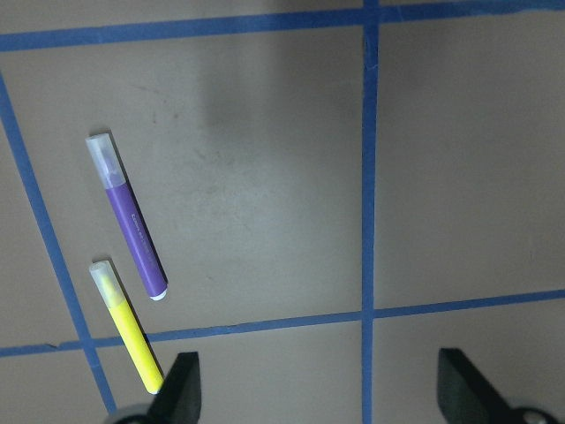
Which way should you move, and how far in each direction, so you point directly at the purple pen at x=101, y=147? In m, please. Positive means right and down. [-0.138, -0.088]
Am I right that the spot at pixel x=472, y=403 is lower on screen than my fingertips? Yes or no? Yes.
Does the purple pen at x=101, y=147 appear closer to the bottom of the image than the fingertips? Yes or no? No.
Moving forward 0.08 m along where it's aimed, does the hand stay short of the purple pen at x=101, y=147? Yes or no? Yes.
